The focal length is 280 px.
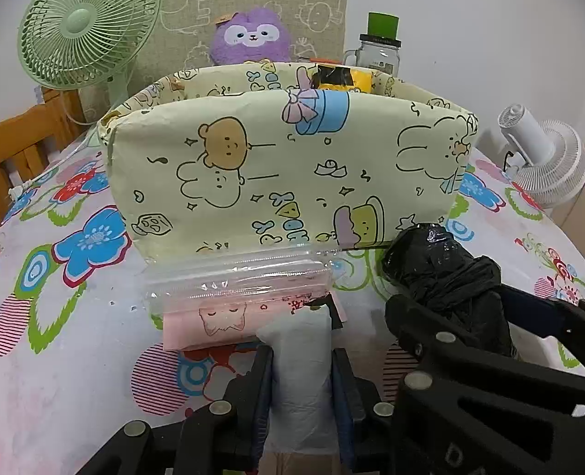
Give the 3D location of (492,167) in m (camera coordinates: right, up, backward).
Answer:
(0.286, 0.114, -0.328)

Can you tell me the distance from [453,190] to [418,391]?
5.37 inches

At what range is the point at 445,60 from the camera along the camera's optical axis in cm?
51.3

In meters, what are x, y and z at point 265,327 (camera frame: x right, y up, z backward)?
(-0.012, -0.039, -0.118)

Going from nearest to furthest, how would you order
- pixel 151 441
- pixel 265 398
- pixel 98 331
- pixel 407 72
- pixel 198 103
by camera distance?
pixel 151 441
pixel 265 398
pixel 198 103
pixel 98 331
pixel 407 72

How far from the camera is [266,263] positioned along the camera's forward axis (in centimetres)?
15.1

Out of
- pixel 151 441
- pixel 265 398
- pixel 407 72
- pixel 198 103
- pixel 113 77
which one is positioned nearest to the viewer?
pixel 151 441

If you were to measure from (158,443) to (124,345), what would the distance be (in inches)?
3.42

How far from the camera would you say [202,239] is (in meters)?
0.15

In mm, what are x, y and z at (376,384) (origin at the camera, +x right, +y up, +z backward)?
(39, -67, -114)

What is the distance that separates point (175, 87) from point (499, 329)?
0.924 ft

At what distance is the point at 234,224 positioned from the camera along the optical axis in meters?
0.14

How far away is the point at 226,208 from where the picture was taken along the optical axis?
0.14 m

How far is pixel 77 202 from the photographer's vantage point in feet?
0.77

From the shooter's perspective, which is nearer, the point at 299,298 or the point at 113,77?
the point at 299,298

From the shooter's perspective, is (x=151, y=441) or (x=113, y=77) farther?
(x=113, y=77)

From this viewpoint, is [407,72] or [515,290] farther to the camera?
[407,72]

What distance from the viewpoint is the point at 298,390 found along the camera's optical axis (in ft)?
0.30

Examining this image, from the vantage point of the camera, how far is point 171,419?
9.8cm

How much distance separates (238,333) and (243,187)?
6.7 centimetres

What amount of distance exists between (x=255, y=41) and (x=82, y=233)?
386mm

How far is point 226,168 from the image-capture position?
120 mm

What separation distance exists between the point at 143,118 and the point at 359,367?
0.480ft
